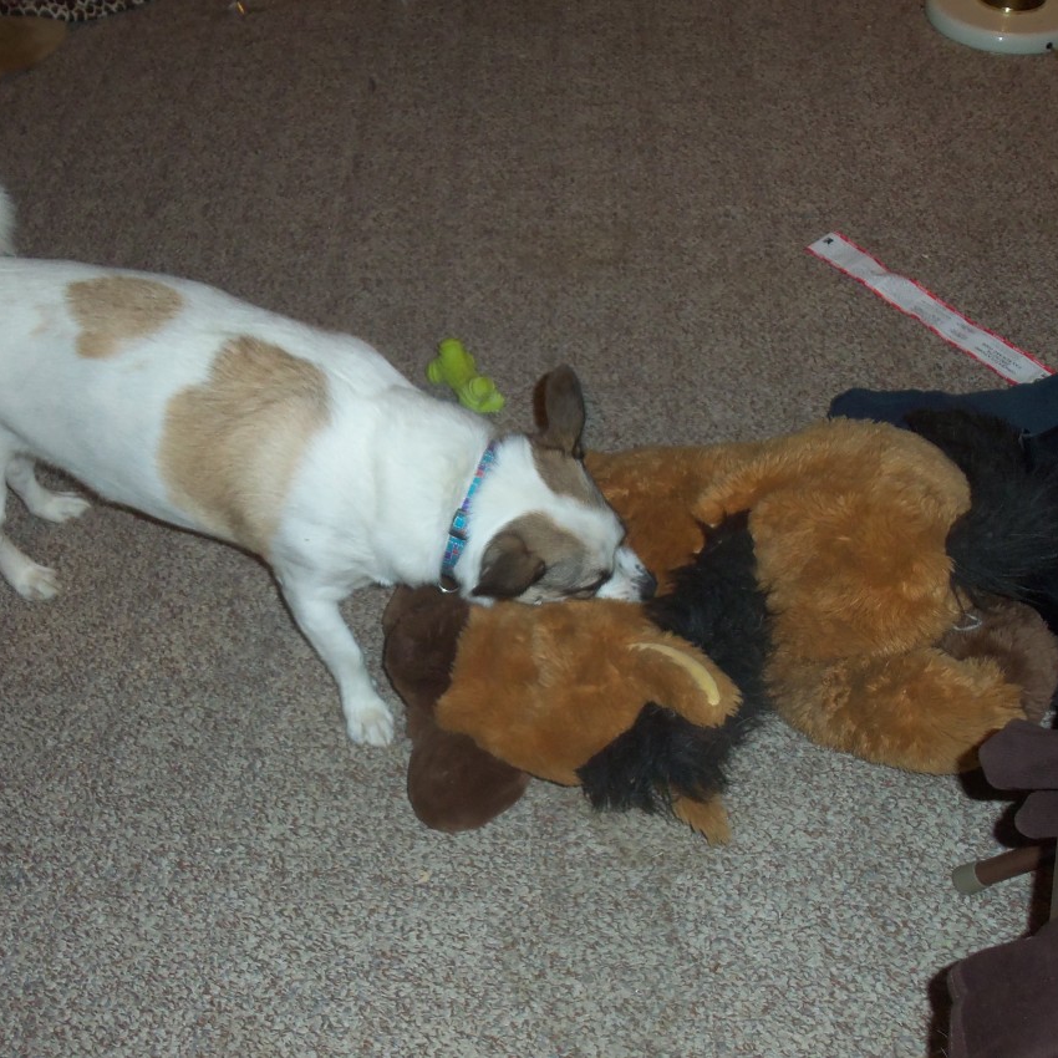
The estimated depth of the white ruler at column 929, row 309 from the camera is 1.40 m.
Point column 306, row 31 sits 1.78 m from the camera.
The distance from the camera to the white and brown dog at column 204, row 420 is 0.98 m.
